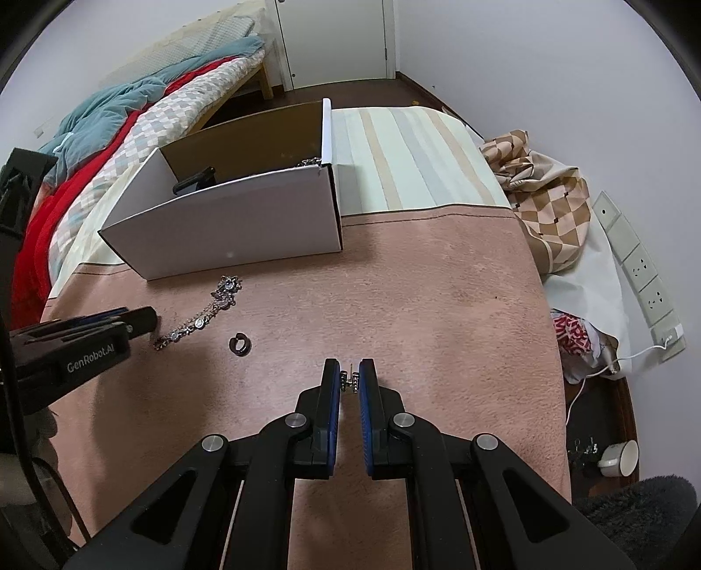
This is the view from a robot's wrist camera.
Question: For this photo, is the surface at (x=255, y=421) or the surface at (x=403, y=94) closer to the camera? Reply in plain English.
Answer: Should be the surface at (x=255, y=421).

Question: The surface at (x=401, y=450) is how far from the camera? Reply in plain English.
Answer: The surface at (x=401, y=450) sits about 66 millimeters away.

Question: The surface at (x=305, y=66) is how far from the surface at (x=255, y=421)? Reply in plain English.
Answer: Just about 2394 millimeters.

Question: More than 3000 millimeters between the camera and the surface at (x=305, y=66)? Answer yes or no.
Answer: no

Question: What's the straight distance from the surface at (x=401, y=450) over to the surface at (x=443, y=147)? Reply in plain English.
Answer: Best guess: 283 millimeters.

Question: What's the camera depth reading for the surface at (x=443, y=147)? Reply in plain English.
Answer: Around 244 millimeters.

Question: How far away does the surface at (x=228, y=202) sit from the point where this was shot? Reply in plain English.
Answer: It's about 137 millimeters away.

